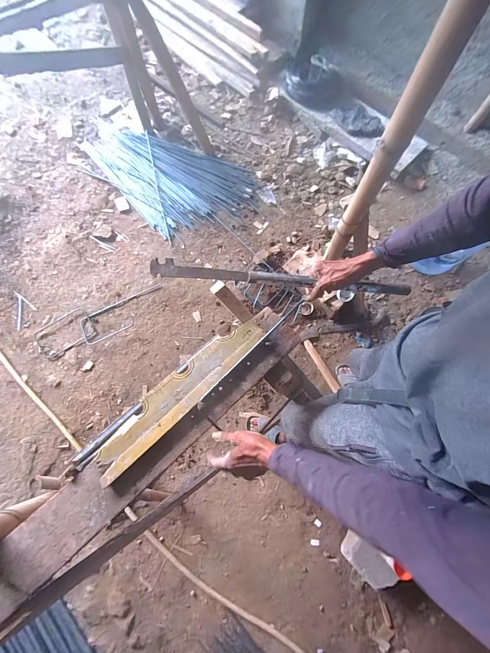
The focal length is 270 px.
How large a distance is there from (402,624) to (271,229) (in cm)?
209.1

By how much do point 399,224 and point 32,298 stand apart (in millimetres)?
2247

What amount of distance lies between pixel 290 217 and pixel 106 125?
1.56 m

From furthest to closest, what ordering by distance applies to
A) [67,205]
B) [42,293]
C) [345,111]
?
[345,111]
[67,205]
[42,293]

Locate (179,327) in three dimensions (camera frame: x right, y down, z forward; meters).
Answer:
(-0.349, 0.003, 1.451)

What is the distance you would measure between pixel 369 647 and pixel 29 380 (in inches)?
79.32

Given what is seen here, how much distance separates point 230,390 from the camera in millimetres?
603

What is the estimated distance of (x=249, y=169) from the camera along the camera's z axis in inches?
73.44

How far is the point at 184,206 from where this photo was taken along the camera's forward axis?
169.3cm

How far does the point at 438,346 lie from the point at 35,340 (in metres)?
1.72

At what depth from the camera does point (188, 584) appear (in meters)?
1.21

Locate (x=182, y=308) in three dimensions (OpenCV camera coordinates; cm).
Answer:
(-34.2, -10.0, 147.9)

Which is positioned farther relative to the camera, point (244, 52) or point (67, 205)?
point (244, 52)

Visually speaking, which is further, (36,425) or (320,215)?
(320,215)

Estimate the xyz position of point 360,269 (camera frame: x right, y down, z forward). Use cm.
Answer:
(22.8, -11.3, 53.5)

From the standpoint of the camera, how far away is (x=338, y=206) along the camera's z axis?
1.78m

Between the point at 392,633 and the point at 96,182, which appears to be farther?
the point at 96,182

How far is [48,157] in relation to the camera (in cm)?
194.7

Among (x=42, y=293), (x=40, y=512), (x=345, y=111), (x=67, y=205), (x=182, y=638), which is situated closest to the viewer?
(x=40, y=512)

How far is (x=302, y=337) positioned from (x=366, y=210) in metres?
0.71

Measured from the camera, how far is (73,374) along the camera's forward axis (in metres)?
1.37

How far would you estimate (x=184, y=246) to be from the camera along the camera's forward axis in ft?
5.34

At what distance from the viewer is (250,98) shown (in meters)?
2.03
